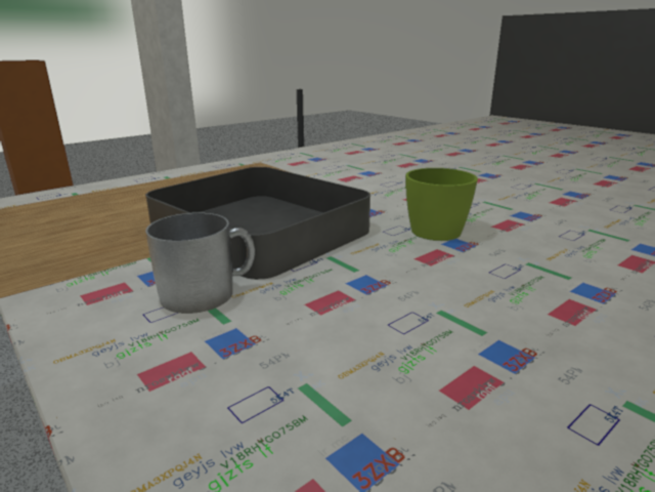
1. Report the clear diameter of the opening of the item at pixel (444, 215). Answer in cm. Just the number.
10.5
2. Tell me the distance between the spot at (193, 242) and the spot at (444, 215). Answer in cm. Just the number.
39.2
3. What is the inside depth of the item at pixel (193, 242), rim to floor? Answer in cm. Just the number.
8.5
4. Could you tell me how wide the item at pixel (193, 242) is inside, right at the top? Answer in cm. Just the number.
9.1
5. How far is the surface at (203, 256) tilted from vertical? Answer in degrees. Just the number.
0
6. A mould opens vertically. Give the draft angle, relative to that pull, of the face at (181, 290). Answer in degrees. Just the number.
2
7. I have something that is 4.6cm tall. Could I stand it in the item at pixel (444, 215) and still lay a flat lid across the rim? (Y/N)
Y
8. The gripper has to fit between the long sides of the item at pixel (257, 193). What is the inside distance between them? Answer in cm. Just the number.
25.9
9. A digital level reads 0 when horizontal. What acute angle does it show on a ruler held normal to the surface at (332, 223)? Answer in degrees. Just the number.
0
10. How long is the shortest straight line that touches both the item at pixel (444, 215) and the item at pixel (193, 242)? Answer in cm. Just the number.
27.9
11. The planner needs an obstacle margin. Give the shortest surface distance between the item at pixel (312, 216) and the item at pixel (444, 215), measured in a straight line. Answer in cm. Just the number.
5.7
